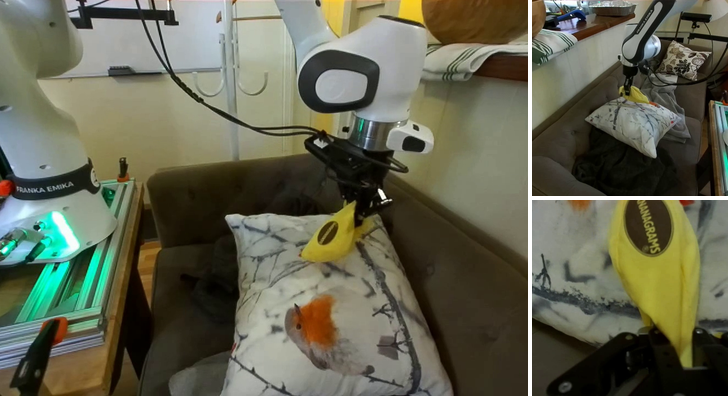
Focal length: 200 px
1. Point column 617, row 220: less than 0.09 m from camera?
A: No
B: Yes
A
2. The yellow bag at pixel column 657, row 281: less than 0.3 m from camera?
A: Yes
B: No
A
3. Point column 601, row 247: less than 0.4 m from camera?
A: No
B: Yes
B
